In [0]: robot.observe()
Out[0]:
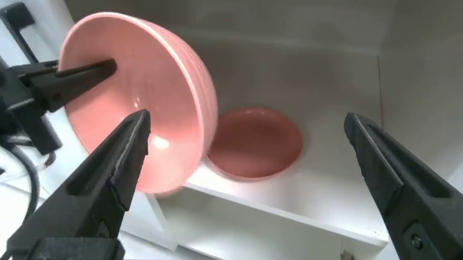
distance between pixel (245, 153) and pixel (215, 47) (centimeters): 40.5
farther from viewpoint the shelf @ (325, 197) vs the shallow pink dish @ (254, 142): shallow pink dish
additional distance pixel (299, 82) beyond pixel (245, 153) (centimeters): 16.8
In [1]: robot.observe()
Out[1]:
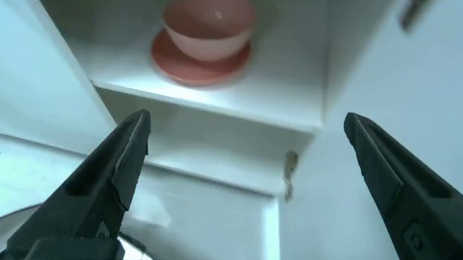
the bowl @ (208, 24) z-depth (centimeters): 46.3
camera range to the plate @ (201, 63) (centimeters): 42.9
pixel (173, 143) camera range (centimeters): 67.9
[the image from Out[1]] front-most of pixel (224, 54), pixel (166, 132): pixel (224, 54)
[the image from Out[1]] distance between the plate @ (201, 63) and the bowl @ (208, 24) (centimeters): 8.8
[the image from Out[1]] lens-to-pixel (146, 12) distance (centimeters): 53.4
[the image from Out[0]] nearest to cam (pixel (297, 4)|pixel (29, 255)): pixel (29, 255)
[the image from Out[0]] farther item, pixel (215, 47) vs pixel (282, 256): pixel (215, 47)
